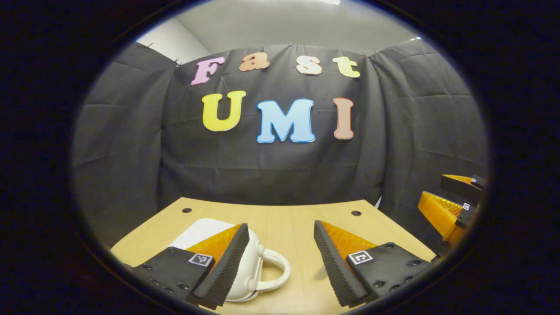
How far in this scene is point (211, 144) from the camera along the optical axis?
2.422 feet

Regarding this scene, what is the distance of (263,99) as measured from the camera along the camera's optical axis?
0.699 meters

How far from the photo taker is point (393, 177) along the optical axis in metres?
0.680

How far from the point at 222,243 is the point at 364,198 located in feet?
3.002

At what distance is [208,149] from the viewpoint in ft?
2.434

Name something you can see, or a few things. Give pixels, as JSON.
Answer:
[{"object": "closed white suitcase", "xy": [250, 267]}, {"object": "light wooden table", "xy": [285, 228]}]

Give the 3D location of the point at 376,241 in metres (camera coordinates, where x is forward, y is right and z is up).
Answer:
(0.315, 0.331, -0.314)

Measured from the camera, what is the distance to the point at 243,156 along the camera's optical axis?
0.742 metres

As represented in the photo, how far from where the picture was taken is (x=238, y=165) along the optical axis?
2.454 ft

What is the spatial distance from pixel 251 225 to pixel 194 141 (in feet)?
2.126

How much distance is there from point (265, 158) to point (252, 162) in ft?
0.239

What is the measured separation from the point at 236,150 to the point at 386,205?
1038 millimetres

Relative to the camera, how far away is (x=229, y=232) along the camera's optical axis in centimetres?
10.8

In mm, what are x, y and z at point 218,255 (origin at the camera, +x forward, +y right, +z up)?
(67, -42, -73)

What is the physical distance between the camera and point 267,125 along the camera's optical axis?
2.336ft
